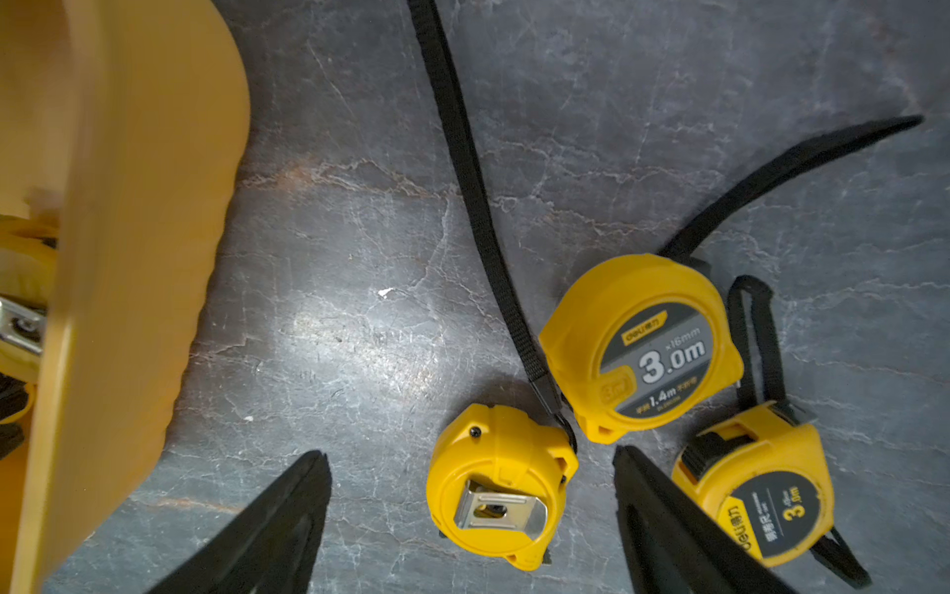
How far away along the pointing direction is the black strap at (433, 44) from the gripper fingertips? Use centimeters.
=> Measured along the approach axis, the fingertips are short of the black strap at (433, 44) by 7.7 centimeters.
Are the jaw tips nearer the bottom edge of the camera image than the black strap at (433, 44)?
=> Yes.
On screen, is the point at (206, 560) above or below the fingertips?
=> The point at (206, 560) appears below the fingertips in the camera image.
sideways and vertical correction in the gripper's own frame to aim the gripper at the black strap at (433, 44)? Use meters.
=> Aligning the claw with the black strap at (433, 44) in the gripper frame takes 0.013 meters to the left and 0.107 meters up.
